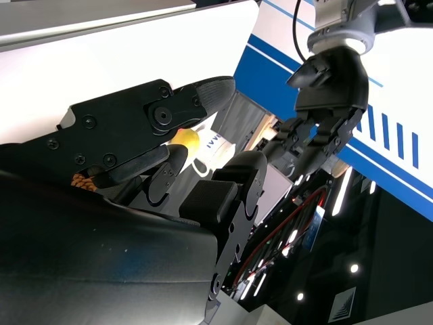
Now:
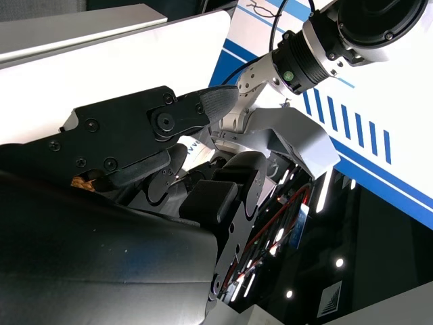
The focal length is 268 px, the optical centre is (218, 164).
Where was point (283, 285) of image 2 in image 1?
[294, 287]
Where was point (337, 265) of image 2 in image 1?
[352, 270]
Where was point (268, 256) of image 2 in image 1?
[280, 257]
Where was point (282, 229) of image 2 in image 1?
[296, 230]
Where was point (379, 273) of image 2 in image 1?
[397, 282]
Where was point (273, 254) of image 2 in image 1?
[285, 255]
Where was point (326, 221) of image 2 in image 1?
[342, 225]
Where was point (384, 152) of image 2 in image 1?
[411, 156]
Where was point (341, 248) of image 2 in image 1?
[356, 253]
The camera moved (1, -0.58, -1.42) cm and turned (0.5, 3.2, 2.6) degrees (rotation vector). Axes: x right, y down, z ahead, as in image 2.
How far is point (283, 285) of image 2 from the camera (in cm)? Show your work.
Same point in image 1: (294, 287)
Lens distortion: small
With the camera's turn undone = (294, 287) rotated by (-0.5, -3.2, -2.6) degrees = (284, 285)
Shift in x = 284 - 283 = 1 px, too small to triangulate
Depth by eye ~ 351.6 cm
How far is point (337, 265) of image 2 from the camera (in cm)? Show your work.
Same point in image 1: (352, 270)
Lens distortion: small
With the camera's turn undone = (352, 270) rotated by (-0.5, -3.2, -2.6) degrees = (339, 264)
Shift in x = 339 - 337 = 2 px, too small to triangulate
Depth by eye ~ 305.3 cm
